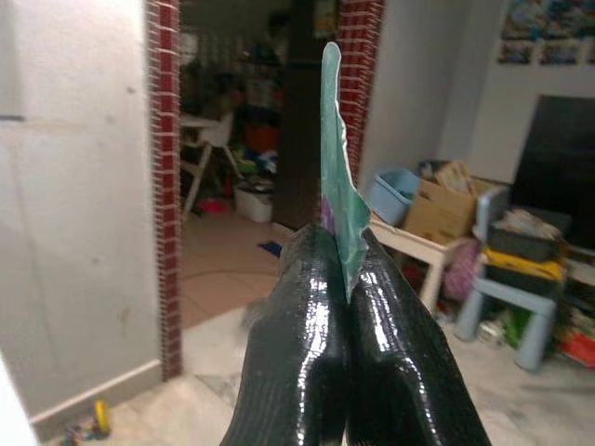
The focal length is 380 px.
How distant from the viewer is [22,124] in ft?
2.604

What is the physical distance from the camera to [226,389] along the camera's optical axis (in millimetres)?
1191

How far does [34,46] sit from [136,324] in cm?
73.2

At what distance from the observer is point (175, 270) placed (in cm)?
110.4

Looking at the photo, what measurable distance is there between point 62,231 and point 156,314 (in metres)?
0.368

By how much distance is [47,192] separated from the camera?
2.796ft

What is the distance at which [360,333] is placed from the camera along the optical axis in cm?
6.1

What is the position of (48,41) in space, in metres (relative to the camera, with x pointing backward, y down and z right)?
(-0.788, -0.372, -0.527)

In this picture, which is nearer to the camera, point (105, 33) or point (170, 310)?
point (105, 33)

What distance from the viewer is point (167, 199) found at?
102.4cm

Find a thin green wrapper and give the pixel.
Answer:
(336, 176)

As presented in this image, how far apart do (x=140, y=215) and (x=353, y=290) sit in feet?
3.404

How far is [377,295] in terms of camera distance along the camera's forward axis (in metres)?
0.065

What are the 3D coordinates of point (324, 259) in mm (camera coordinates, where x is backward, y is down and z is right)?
(-71, 8, 5)

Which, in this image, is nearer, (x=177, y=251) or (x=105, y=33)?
(x=105, y=33)

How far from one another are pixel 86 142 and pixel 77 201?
14.2 centimetres

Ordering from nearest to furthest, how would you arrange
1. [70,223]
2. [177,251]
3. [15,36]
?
1. [15,36]
2. [70,223]
3. [177,251]

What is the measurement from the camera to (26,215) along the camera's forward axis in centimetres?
83.5
